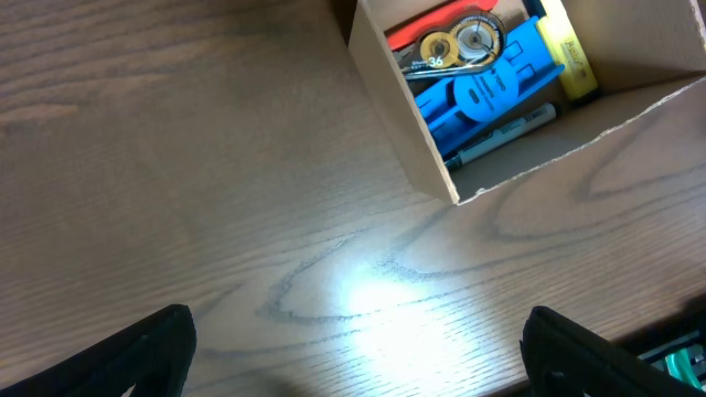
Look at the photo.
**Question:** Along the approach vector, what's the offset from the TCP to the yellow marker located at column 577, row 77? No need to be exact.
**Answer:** About 10 in, forward only.

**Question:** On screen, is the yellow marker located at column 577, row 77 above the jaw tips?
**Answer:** Yes.

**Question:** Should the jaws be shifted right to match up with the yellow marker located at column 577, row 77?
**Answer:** yes

